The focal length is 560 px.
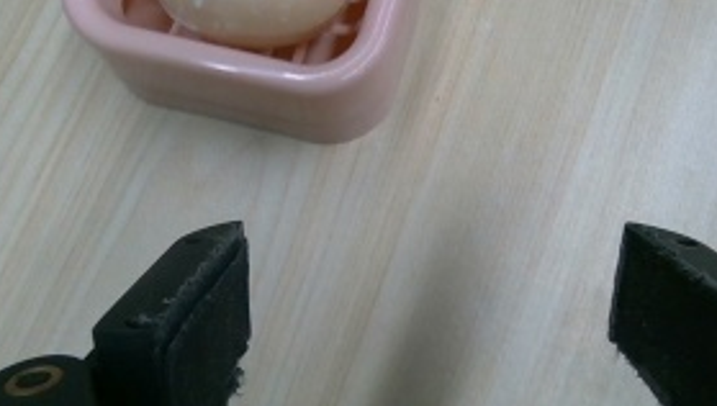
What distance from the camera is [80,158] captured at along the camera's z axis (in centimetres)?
16.7

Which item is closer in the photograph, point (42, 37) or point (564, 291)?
point (564, 291)

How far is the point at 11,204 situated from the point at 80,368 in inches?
4.72

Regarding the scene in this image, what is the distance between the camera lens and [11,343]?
157mm

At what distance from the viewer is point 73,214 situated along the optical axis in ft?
0.537

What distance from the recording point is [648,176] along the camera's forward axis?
0.516 feet

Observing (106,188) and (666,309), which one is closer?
(666,309)

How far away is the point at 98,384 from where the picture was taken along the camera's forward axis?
0.221 ft

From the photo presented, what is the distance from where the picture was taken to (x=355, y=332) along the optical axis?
15.3cm

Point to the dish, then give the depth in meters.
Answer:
[263,80], 0.135 meters

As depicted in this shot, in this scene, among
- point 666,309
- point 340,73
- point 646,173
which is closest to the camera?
point 666,309

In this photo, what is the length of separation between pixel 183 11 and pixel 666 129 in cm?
13.6

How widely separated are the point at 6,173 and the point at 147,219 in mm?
45

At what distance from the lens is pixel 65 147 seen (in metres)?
0.168

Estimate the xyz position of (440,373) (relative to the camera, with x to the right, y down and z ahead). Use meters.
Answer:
(0.023, 0.047, 0.149)

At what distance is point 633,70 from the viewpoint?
0.164 m

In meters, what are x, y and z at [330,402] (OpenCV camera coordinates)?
(-0.007, 0.054, 0.149)

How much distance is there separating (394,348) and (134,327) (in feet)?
0.314
